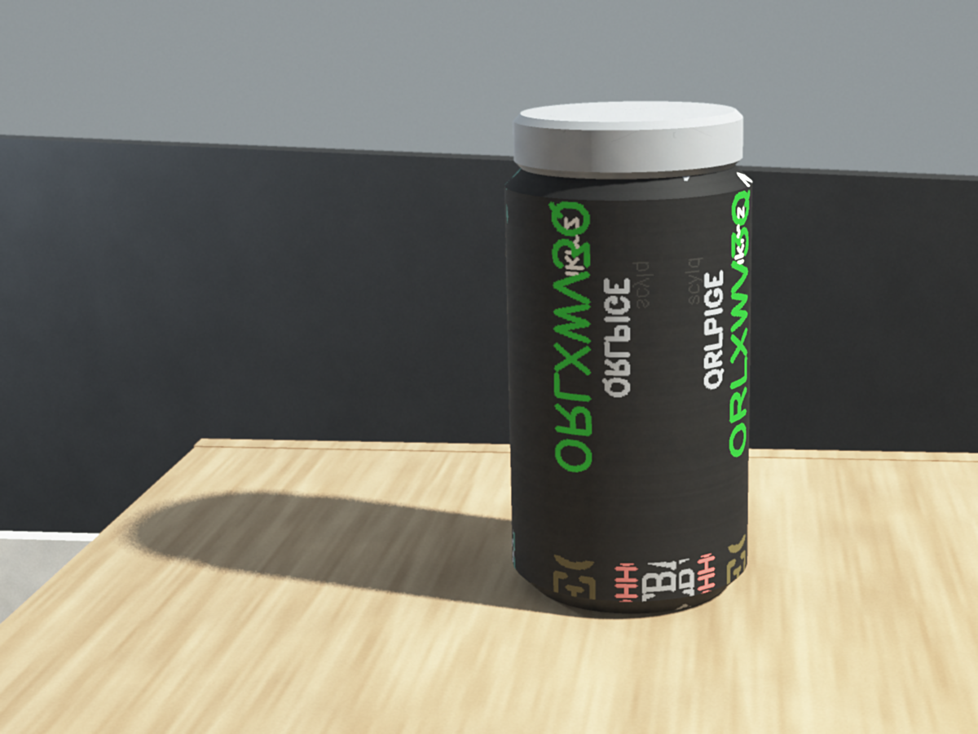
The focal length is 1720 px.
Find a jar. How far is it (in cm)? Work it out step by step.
Pixel: (629, 352)
Edges: (628, 102), (628, 612)
Apparent size = 612 - 102 = 510 px
Actual size: about 14.3 cm
Depth = focal length * actual size / apparent size = 1720 * 14.3 / 510 = 48.2 cm
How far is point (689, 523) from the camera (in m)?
0.47
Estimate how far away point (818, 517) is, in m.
0.56
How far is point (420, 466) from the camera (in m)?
0.62
